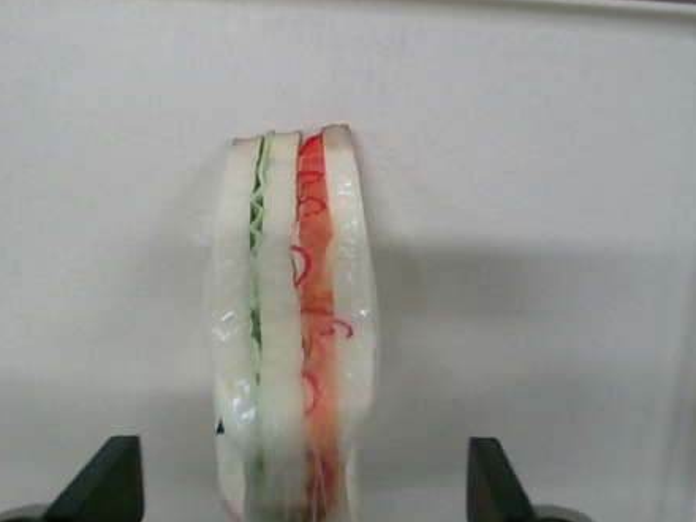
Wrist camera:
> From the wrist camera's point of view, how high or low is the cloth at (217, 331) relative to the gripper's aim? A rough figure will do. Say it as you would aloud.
Not in this picture.
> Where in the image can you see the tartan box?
Not found.
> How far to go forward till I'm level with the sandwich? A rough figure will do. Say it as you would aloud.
Nineteen millimetres.
